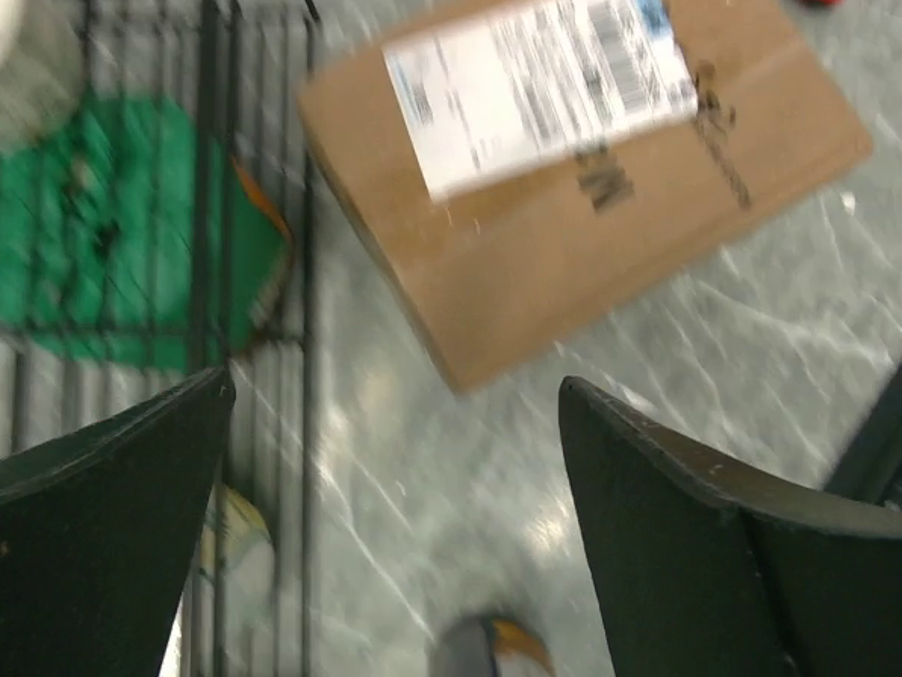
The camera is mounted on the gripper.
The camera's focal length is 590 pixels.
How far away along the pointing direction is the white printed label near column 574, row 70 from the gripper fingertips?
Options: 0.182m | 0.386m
0.182m
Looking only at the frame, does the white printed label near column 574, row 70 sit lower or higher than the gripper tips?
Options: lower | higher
higher
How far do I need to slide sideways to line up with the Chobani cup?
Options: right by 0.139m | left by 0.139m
left by 0.139m
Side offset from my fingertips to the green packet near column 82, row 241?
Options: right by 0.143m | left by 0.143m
left by 0.143m
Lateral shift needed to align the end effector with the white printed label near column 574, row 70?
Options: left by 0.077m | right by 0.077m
right by 0.077m
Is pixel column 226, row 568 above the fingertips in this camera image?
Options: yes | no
no
